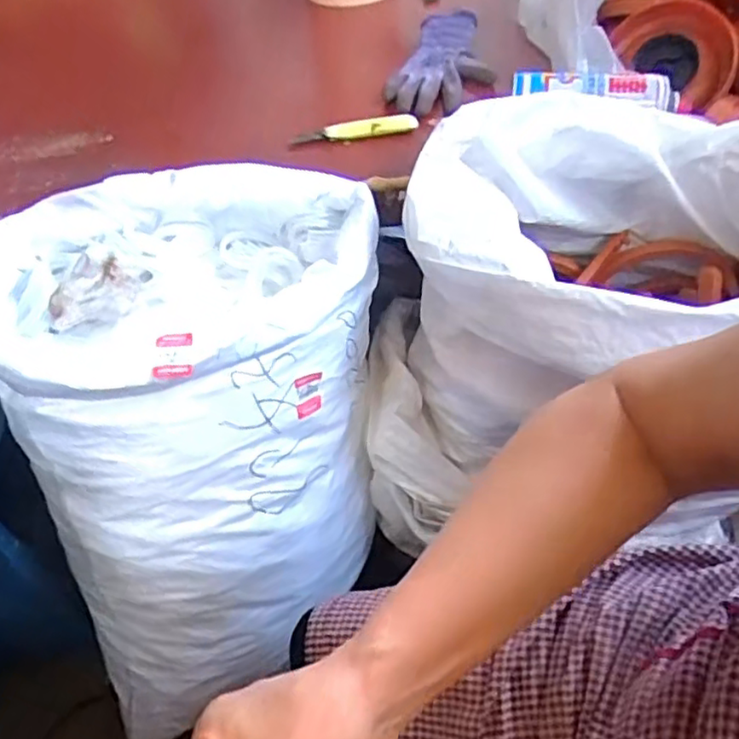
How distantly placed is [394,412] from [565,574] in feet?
1.163

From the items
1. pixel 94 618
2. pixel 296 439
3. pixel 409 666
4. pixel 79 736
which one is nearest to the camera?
pixel 409 666

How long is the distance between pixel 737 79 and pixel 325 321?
1.352ft

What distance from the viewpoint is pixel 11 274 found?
593mm

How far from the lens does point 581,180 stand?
611 millimetres

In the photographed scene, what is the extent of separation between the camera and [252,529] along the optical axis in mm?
627

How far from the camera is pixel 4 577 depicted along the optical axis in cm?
63.9

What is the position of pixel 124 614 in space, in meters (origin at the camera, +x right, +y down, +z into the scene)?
(-0.249, 0.249, 0.662)

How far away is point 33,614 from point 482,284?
57.0 centimetres

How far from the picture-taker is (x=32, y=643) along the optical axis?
0.756m

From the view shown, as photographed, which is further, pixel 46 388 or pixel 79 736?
pixel 79 736

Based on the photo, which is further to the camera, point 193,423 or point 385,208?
point 385,208

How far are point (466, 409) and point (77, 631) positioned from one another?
0.498 m

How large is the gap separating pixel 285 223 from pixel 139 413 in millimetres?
241

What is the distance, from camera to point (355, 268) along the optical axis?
59.7cm

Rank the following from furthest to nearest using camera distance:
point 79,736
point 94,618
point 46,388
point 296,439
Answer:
point 79,736
point 94,618
point 296,439
point 46,388

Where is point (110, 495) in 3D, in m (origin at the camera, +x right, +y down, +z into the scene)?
(-0.225, 0.109, 0.562)

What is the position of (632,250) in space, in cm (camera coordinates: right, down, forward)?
(26.2, -11.9, 65.9)

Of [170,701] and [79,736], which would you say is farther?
[79,736]

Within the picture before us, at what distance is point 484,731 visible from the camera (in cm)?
46.6

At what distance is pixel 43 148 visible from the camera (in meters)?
0.666

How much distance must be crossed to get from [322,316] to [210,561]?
259 millimetres

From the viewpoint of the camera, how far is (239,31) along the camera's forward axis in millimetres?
935
